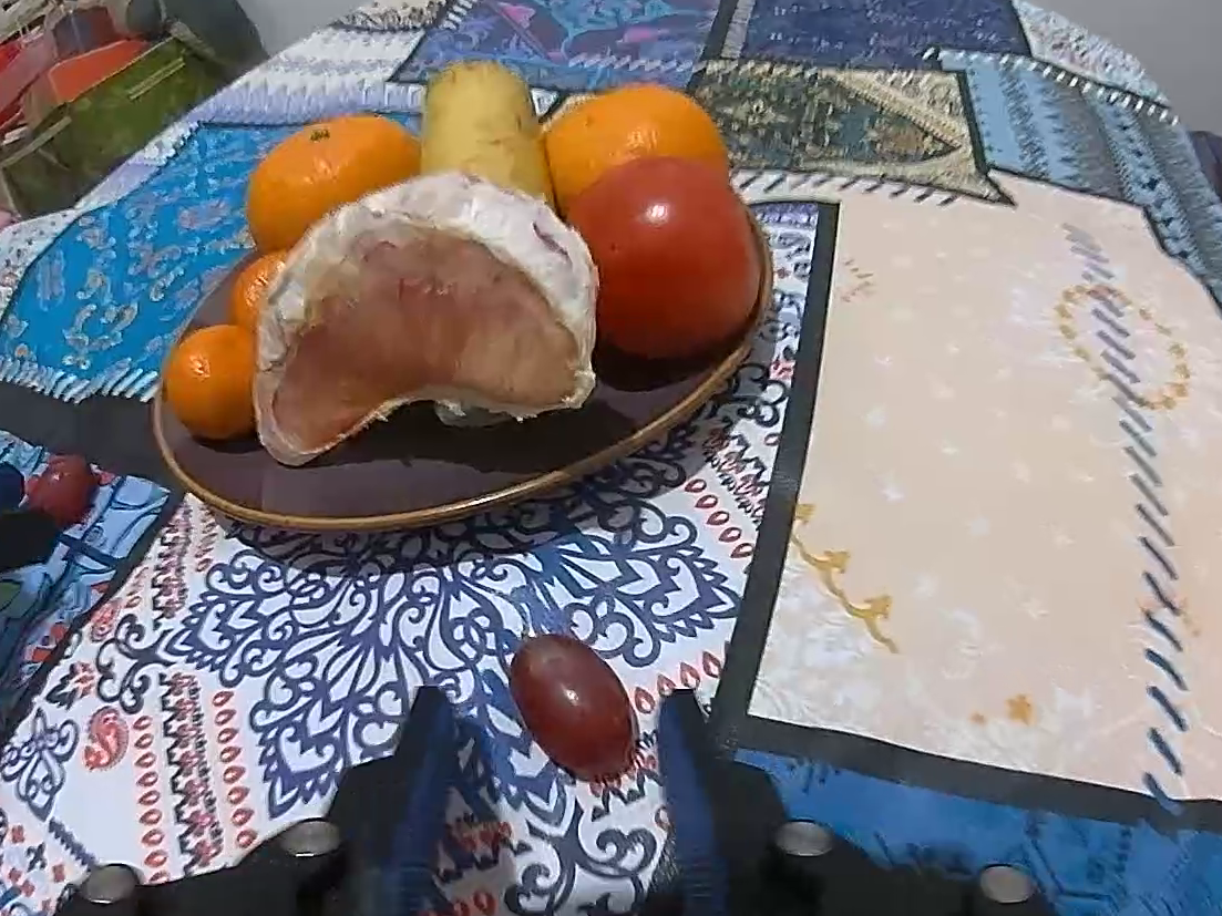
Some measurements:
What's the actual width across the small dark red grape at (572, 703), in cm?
1.9 centimetres

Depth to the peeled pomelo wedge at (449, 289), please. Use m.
0.120 metres

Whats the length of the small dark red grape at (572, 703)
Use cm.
3.1 centimetres

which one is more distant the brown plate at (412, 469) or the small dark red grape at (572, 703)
the brown plate

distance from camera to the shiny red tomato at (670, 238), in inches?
5.4 inches

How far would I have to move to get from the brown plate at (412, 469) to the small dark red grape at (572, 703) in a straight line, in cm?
7.5 centimetres

